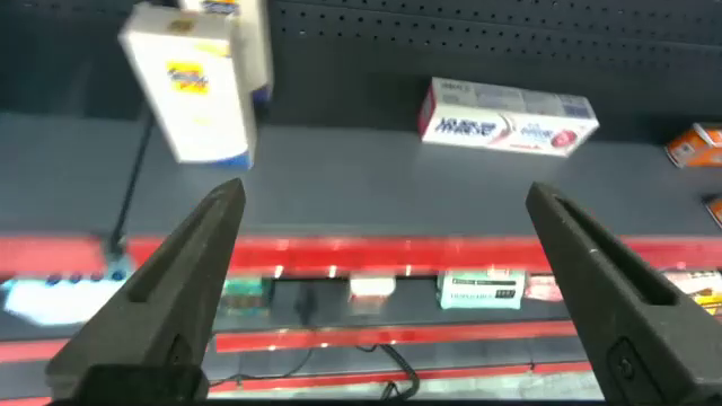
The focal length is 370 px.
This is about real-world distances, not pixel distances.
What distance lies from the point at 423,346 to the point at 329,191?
87.3cm

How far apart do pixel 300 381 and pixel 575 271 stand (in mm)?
1045

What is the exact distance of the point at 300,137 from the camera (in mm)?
408

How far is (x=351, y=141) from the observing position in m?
0.414

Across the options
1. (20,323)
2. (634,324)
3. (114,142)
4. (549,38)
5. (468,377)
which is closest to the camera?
(634,324)

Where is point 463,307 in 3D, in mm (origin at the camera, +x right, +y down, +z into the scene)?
(204, 195, 747)

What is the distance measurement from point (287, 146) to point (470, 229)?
21.0 cm

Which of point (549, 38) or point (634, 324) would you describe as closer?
point (634, 324)

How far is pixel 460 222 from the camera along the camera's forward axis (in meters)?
0.375

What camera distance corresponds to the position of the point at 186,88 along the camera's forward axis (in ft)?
0.947

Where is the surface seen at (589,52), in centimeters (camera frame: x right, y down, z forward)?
(34.5, -23.9, 56.1)

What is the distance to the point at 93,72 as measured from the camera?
1.360ft

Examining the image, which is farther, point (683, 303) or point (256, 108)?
point (256, 108)

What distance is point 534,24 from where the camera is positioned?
51.5 cm

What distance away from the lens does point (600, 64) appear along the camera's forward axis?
575mm

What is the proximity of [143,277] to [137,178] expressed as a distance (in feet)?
1.049

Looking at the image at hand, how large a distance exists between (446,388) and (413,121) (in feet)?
3.284

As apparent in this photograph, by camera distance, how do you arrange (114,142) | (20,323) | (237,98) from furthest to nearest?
(20,323) → (114,142) → (237,98)

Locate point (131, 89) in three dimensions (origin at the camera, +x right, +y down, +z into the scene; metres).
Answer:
(-0.254, -0.134, 0.411)

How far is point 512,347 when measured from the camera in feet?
3.767

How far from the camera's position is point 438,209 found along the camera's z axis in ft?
1.246

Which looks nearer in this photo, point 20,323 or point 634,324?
point 634,324

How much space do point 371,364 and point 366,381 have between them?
5.3 cm
